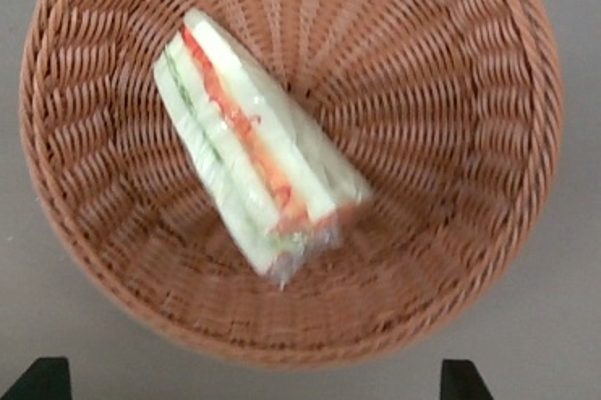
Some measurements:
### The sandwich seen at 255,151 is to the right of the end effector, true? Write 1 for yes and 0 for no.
0

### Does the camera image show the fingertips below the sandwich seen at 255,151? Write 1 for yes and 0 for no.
1.

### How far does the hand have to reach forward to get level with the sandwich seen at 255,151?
Approximately 13.8 cm.

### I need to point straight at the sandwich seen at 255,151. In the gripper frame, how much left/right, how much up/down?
Left 1.1 cm, then up 3.7 cm.

